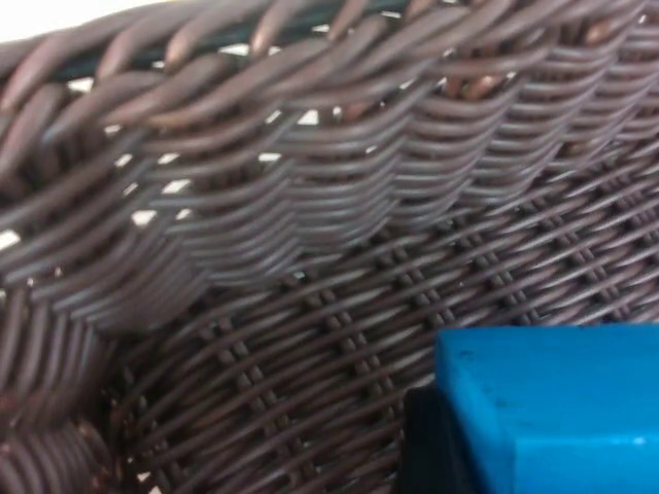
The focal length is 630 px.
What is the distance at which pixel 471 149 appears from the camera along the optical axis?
0.126m

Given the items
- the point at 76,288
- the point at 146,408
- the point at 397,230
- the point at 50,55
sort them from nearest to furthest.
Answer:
the point at 50,55 → the point at 76,288 → the point at 146,408 → the point at 397,230

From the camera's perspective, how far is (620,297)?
6.35 inches

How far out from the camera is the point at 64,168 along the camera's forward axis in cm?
8.0

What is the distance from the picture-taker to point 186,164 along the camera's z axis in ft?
0.303

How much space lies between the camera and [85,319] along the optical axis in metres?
0.103

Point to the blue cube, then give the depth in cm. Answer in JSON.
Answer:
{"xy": [556, 407], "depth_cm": 8.8}

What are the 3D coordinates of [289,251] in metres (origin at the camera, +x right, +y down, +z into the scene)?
(-0.009, -0.001, 0.128)

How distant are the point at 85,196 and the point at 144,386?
0.049 metres

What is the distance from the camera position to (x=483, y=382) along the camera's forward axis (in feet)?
0.318

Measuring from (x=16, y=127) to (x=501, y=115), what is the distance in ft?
0.272

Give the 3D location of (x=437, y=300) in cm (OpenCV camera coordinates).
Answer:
(2.4, 1.0, 14.6)

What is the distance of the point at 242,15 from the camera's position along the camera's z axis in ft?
0.270

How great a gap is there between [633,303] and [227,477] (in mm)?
109

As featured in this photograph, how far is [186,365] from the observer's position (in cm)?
12.6

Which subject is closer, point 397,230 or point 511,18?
point 511,18

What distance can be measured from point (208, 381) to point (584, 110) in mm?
100

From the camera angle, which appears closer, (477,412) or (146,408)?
(477,412)
